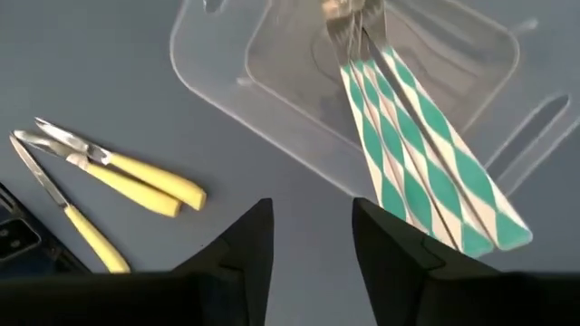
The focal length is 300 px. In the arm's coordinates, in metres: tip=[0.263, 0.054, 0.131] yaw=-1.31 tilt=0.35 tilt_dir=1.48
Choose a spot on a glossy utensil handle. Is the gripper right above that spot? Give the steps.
Glossy utensil handle: at (161, 179)
Spot straight below the gripper: (358, 147)
Gap right in the image ≈ -0.180 m
Gap up in the image ≈ -0.040 m
Image right, in the arm's axes = (cos(yaw), sin(yaw)) = (cos(-1.31), sin(-1.31)) = (0.258, -0.966)
Image up, in the arm's axes = (-sin(yaw), cos(yaw)) = (0.966, 0.258)
Move = gap right × image right + gap up × image up = -0.180 × (0.258, -0.966) + (-0.040) × (0.966, 0.258) = (-0.085, 0.164) m
New position = tip + move = (0.263, 0.054) + (-0.085, 0.164) = (0.178, 0.218) m
Distance to move = √((-0.085)² + 0.164²) = 0.185 m
Lined up (within 0.02 m)? 0.185 ≥ 0.02, so no
